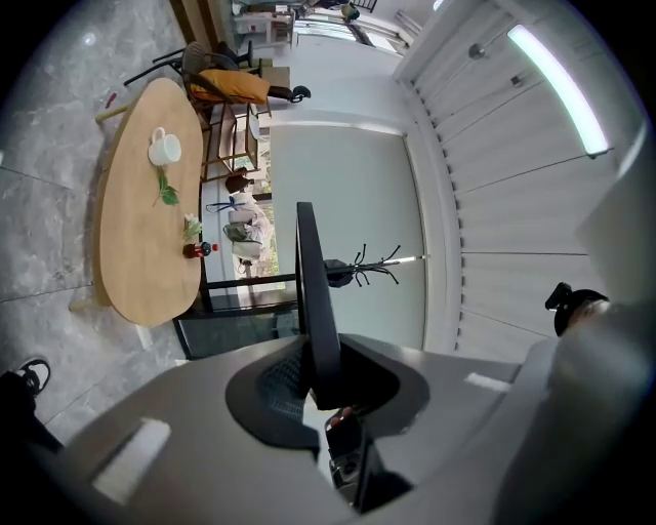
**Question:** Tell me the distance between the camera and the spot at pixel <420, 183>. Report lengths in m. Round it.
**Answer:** 1.8

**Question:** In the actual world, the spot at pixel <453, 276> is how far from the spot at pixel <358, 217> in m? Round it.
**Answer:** 1.4

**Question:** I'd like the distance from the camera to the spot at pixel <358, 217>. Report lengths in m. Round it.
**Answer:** 1.7

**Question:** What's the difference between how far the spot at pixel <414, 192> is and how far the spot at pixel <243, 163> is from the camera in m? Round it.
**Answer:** 0.5

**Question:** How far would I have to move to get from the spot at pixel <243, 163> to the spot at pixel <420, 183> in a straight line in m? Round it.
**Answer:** 2.1

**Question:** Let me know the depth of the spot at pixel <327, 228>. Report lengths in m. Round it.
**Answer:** 1.6

